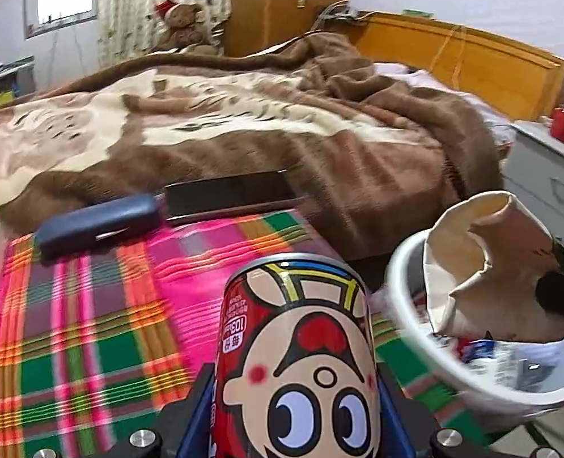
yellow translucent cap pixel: not in this picture
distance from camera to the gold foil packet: no gold foil packet visible
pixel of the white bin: (550,394)
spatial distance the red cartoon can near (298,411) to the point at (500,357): 10.7 in
